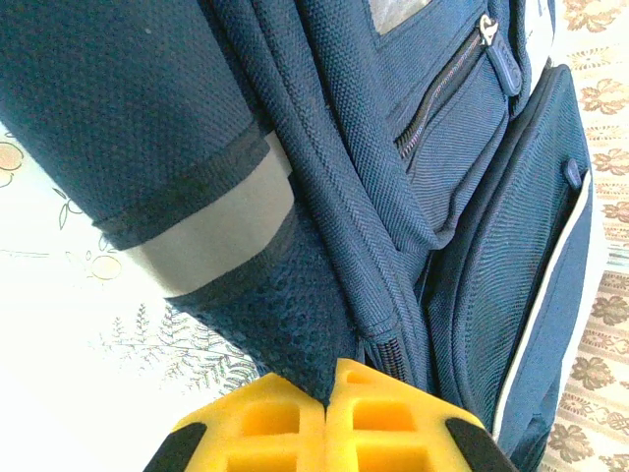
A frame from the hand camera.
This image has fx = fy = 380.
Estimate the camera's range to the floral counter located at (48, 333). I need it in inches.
6.3
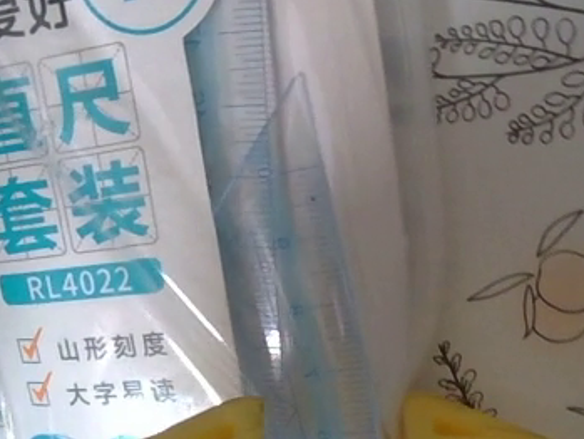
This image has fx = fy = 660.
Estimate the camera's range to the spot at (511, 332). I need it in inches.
3.7
